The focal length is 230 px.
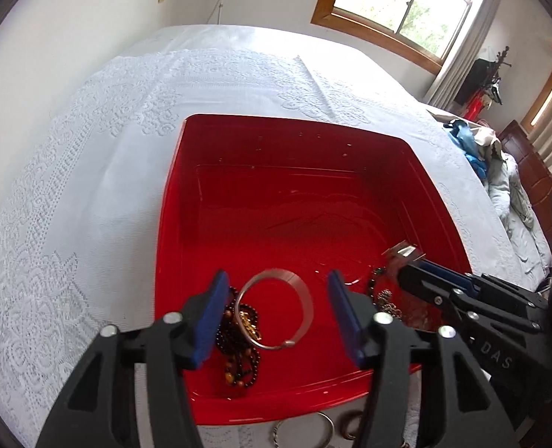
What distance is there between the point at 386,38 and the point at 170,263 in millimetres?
2268

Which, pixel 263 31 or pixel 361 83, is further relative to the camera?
pixel 263 31

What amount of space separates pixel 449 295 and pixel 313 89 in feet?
1.419

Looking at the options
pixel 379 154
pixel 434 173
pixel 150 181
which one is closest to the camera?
pixel 150 181

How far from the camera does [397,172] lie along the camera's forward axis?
25.2 centimetres

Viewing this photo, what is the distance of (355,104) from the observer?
1.315ft

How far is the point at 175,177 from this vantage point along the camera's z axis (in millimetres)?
156

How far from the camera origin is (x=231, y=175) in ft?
0.783

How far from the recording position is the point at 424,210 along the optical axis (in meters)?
0.216

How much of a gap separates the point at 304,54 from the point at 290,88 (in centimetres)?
30.4

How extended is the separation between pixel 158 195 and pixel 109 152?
116 millimetres

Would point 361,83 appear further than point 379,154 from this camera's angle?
Yes

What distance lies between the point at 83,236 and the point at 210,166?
0.520 ft

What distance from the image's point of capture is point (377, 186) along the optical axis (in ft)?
0.906

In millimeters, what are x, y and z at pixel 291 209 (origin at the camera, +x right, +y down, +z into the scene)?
(15, -15, 232)

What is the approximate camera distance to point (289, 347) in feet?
0.529

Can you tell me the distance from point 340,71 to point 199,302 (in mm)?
661

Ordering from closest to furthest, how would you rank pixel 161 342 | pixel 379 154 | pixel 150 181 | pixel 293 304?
pixel 161 342 < pixel 293 304 < pixel 150 181 < pixel 379 154

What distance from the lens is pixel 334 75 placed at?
1.583 ft

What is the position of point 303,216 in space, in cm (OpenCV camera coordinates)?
(2.7, -0.8, 23.1)

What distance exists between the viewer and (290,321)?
0.570 feet

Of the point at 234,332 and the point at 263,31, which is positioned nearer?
the point at 234,332

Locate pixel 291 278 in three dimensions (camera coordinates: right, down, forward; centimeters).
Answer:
(1.3, 4.7, 19.4)
